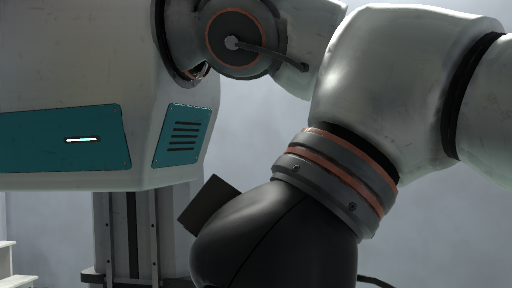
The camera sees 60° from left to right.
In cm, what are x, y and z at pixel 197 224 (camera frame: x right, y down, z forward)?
(-2.9, 4.0, 22.0)

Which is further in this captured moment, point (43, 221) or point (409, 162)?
point (43, 221)

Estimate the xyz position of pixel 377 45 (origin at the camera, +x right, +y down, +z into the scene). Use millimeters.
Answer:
(58, -47, 209)

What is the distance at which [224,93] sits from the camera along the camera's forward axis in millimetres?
2997

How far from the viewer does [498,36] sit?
0.644 feet

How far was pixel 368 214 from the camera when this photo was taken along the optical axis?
0.196 meters

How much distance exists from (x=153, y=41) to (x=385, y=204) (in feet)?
1.134

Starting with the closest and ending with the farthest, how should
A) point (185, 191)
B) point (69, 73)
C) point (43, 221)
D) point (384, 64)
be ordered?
point (384, 64), point (69, 73), point (185, 191), point (43, 221)

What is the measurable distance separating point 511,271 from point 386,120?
2792mm

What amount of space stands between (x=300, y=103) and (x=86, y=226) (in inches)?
73.55

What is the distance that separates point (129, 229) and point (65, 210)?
2.979 metres

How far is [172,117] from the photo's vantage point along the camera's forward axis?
0.514m

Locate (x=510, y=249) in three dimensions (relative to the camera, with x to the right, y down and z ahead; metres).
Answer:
(1.446, 0.600, 2.503)

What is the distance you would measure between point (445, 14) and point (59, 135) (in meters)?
0.448

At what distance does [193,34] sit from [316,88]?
0.268m

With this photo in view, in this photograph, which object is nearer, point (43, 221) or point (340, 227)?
point (340, 227)

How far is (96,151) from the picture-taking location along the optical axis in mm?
507

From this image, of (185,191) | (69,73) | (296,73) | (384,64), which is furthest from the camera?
(185,191)

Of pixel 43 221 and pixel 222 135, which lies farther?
pixel 43 221

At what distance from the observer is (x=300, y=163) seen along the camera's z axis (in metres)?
0.201

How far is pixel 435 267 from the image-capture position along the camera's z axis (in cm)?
261.9

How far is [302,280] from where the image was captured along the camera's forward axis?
171 mm

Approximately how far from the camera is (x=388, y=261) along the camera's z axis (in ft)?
8.849
